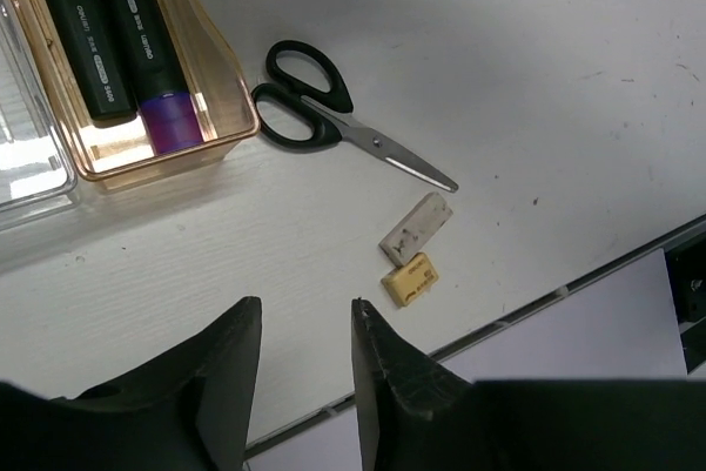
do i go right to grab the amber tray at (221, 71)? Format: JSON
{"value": false}
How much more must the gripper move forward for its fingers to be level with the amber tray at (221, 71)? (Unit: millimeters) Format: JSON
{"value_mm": 136}
